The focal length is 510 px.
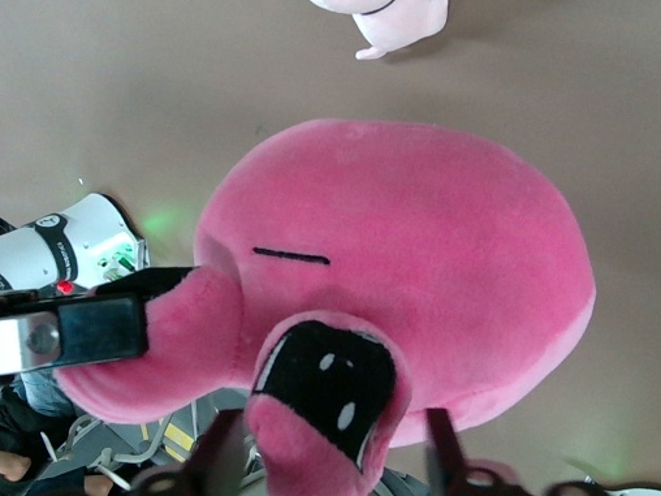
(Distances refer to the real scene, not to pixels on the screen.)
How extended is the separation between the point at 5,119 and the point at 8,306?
1157 mm

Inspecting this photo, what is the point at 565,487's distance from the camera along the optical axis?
4.09 inches

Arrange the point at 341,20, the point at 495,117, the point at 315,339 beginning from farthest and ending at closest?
the point at 341,20, the point at 495,117, the point at 315,339

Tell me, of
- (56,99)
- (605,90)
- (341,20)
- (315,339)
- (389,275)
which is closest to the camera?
(315,339)

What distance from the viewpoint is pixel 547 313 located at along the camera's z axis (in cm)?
17.4

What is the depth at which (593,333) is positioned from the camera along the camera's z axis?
1.817ft

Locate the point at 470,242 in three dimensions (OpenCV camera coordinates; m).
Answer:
(0.049, -0.002, 0.174)

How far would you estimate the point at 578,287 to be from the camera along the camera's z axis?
178mm

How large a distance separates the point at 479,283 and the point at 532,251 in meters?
0.023

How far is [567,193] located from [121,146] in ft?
2.519

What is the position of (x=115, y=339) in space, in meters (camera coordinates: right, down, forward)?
(-0.078, 0.033, 0.190)

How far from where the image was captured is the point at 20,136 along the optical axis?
3.754ft

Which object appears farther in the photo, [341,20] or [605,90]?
[341,20]

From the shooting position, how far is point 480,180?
0.600 ft

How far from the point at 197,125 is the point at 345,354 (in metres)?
0.716

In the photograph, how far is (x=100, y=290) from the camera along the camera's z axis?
201 millimetres

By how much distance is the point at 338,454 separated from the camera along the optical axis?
141 mm

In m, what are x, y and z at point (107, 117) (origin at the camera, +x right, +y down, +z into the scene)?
(-0.398, -0.233, 0.926)

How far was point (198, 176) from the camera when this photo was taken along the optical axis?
84.5cm

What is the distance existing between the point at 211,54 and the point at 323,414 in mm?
675

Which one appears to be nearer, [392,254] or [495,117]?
[392,254]

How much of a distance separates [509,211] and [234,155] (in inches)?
25.33

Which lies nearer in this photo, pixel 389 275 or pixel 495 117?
pixel 389 275
